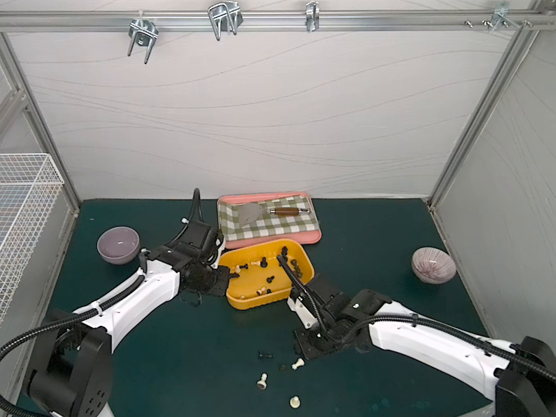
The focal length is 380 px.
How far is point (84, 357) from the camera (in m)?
0.455
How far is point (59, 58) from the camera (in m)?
0.917
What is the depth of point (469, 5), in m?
0.831
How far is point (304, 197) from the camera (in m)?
1.240
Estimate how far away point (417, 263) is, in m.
1.059
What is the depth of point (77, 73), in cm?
93.2
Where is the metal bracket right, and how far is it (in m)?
(501, 16), 0.778 m
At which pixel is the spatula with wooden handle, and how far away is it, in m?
(248, 212), 1.192 m
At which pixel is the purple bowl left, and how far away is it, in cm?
(119, 244), 107.8 cm
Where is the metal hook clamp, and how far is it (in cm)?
(312, 20), 79.3 cm
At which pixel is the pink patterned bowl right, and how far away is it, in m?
(430, 265), 1.060 m
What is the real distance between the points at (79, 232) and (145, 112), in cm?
41.8
